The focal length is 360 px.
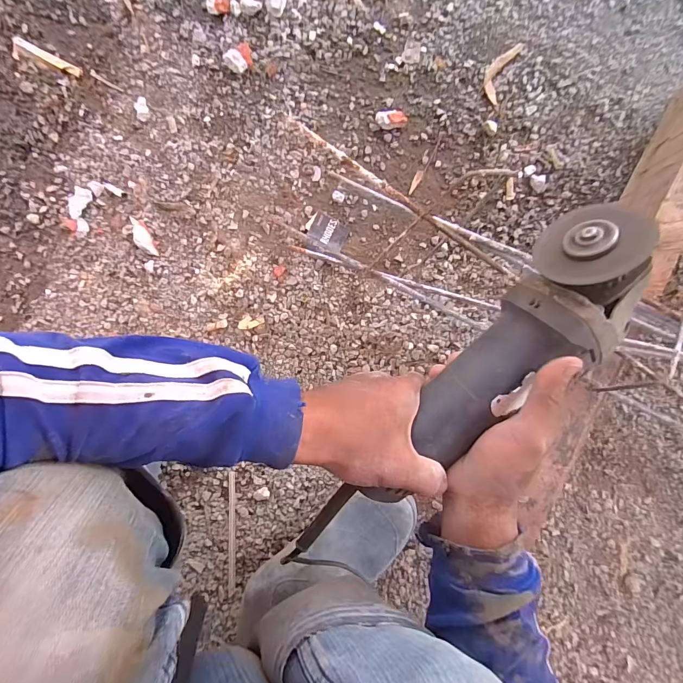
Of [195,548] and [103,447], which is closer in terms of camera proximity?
[103,447]

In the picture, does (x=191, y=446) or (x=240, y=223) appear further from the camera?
(x=240, y=223)

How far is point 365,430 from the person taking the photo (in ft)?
0.798

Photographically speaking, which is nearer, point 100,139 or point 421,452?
point 421,452

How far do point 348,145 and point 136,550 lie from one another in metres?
0.539

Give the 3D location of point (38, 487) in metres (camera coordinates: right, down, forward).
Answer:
(-0.132, 0.064, 0.158)

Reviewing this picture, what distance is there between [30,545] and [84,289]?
0.495 meters

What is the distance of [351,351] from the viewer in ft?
1.737

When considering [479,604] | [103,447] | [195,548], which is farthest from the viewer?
[195,548]

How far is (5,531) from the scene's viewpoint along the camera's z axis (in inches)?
5.40

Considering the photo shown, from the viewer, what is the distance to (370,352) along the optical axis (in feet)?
1.731

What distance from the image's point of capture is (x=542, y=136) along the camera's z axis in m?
0.530

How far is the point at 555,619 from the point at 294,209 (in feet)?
2.327

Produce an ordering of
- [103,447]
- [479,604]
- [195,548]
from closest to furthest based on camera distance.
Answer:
1. [103,447]
2. [479,604]
3. [195,548]

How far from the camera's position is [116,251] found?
53.2 centimetres

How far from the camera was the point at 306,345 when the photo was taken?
20.89 inches

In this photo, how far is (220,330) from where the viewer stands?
1.723 feet

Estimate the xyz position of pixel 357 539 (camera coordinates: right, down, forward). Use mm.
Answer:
(21, 260, 475)

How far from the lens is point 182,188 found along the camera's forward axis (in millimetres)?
531

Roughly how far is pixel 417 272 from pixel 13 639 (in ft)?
1.676

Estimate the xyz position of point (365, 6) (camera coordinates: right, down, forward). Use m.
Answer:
(0.035, -0.490, 0.528)

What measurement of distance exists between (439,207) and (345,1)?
0.329 m

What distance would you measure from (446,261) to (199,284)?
1.197ft
